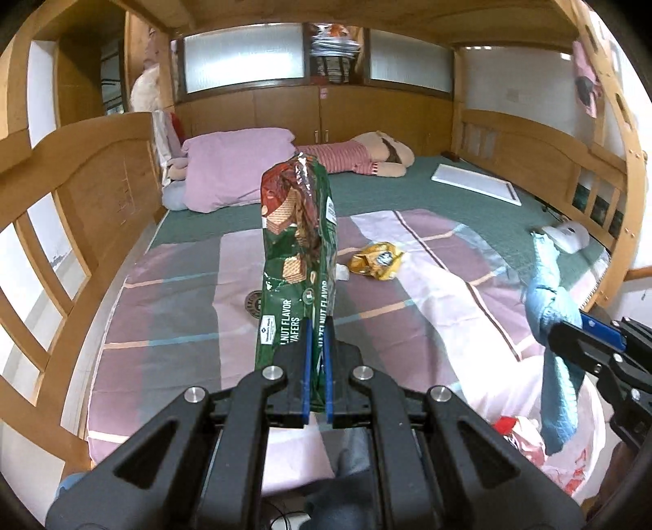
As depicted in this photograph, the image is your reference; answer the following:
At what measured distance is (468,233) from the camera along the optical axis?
0.653 metres

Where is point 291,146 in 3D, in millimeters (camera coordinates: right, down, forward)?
(-112, -524, 1053)

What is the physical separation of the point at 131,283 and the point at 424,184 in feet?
3.938

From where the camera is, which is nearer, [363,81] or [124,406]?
[124,406]

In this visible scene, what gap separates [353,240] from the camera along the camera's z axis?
2.200ft

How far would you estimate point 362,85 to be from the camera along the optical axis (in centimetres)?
129.2

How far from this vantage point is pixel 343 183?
106.2 cm

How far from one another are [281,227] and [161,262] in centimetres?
63.2

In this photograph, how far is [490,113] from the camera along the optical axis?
1.132m

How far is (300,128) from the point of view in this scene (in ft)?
4.370

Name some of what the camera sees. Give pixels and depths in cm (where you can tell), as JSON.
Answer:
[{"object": "white plastic bag", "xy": [571, 444]}, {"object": "yellow snack bag", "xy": [377, 260], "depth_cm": 52.5}, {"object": "white board", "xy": [474, 183], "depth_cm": 109.2}, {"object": "cloth", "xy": [548, 297]}, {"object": "striped stuffed doll", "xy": [359, 156], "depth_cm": 115.4}, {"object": "white crumpled tissue", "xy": [342, 270]}]

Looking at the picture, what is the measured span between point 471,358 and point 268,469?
1.196 feet

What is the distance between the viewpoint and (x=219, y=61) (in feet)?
3.381

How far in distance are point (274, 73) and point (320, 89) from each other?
302 millimetres

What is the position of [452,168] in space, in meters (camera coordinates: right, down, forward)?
(0.838, -0.571, 1.292)

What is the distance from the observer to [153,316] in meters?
0.452

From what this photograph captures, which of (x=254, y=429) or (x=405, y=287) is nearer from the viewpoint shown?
(x=254, y=429)

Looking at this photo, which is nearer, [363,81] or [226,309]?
[226,309]
